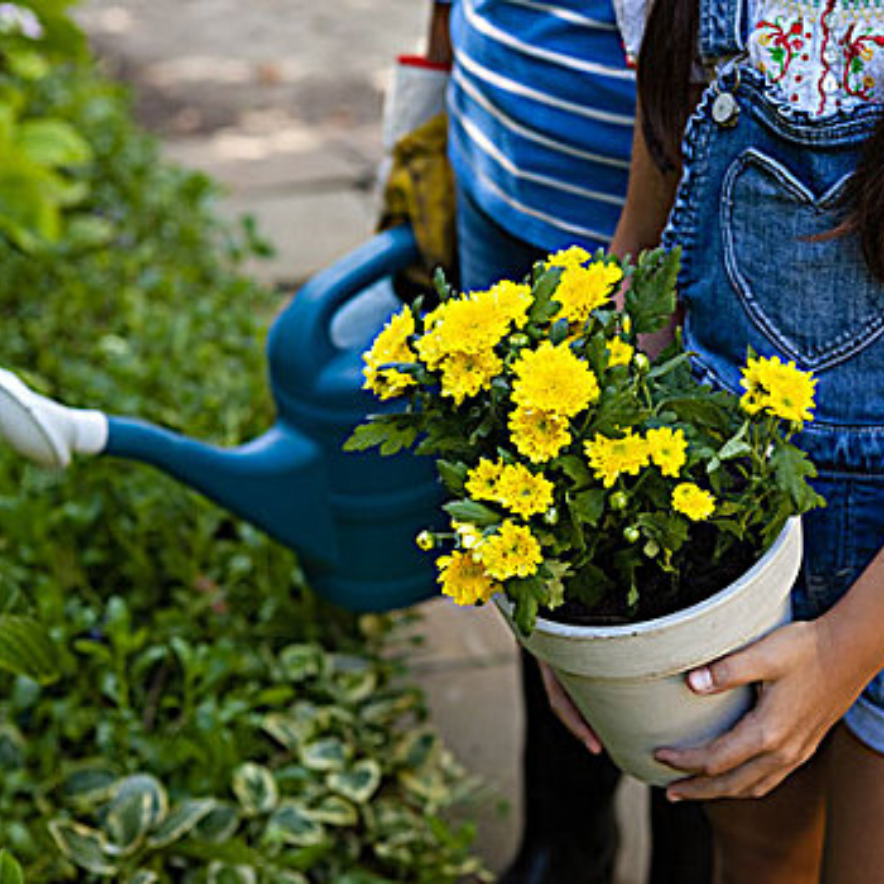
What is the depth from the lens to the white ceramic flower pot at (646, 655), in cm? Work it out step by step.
Edges: (519, 641), (802, 527)
True span parallel to the image plane ≈ 23.8 cm
Apparent span = √((802 − 519)² + (641 − 527)²) = 305 px
Focal length ≈ 1460 px
Distance from the camera = focal length × true span ÷ apparent span = 1460 × 23.8 ÷ 305 = 113.9 cm
